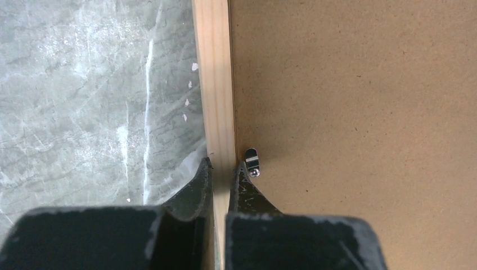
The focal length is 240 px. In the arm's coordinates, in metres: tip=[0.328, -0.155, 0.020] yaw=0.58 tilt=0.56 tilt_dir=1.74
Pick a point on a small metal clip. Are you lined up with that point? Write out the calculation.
Small metal clip: at (252, 163)
Spot straight below the gripper: (225, 159)
Error right in the image: about 0.017 m
Error up in the image: about -0.004 m
Image right, in the arm's axes = (cos(yaw), sin(yaw)) = (cos(0.58), sin(0.58)) = (0.836, 0.548)
Image up, in the arm's axes = (-sin(yaw), cos(yaw)) = (-0.548, 0.836)
Move = error right * image right + error up * image up = 0.017 * (0.836, 0.548) + (-0.004) * (-0.548, 0.836) = (0.016, 0.006) m
Goal = tip + move = (0.328, -0.155) + (0.016, 0.006) = (0.344, -0.149) m
Length of the move = sqrt(0.016^2 + 0.006^2) = 0.017 m
Lined up (within 0.02 m)? 0.017 < 0.02, so yes
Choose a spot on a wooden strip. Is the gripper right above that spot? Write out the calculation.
Wooden strip: at (217, 54)
Spot straight below the gripper: (225, 159)
Error right in the image: about -0.008 m
Error up in the image: about 0.065 m
Image right, in the arm's axes = (cos(yaw), sin(yaw)) = (cos(0.58), sin(0.58)) = (0.836, 0.548)
Image up, in the arm's axes = (-sin(yaw), cos(yaw)) = (-0.548, 0.836)
Move = error right * image right + error up * image up = -0.008 * (0.836, 0.548) + 0.065 * (-0.548, 0.836) = (-0.042, 0.050) m
Goal = tip + move = (0.328, -0.155) + (-0.042, 0.050) = (0.286, -0.105) m
Length of the move = sqrt((-0.042)^2 + 0.050^2) = 0.065 m
Lined up (within 0.02 m)? 0.065 >= 0.02, so no
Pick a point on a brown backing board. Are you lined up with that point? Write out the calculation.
Brown backing board: at (355, 70)
Spot straight below the gripper: (225, 159)
Error right in the image: about 0.079 m
Error up in the image: about 0.056 m
Image right, in the arm's axes = (cos(yaw), sin(yaw)) = (cos(0.58), sin(0.58)) = (0.836, 0.548)
Image up, in the arm's axes = (-sin(yaw), cos(yaw)) = (-0.548, 0.836)
Move = error right * image right + error up * image up = 0.079 * (0.836, 0.548) + 0.056 * (-0.548, 0.836) = (0.035, 0.090) m
Goal = tip + move = (0.328, -0.155) + (0.035, 0.090) = (0.363, -0.065) m
Length of the move = sqrt(0.035^2 + 0.090^2) = 0.097 m
Lined up (within 0.02 m)? 0.097 >= 0.02, so no
